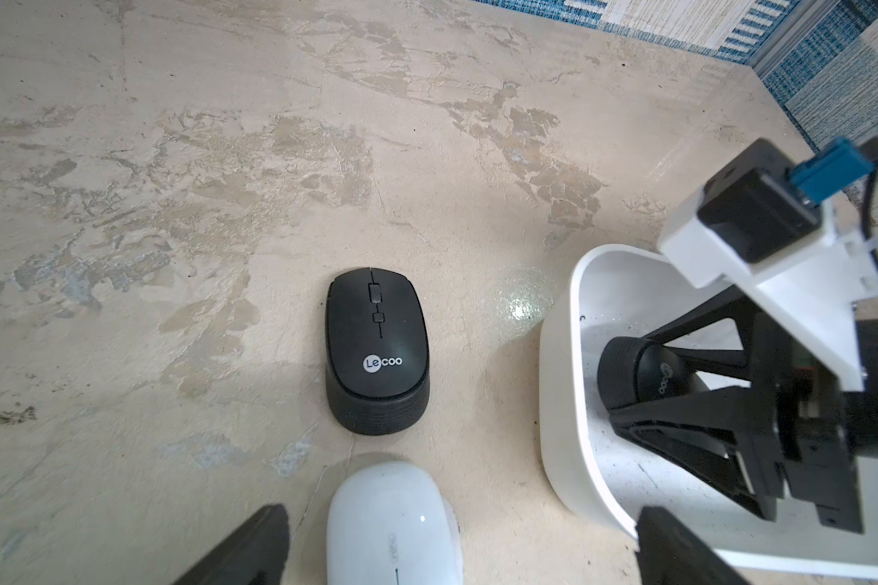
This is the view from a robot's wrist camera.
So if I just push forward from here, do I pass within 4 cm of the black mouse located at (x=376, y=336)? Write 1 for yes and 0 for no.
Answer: 0
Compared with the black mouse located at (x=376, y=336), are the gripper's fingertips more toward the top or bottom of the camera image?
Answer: bottom
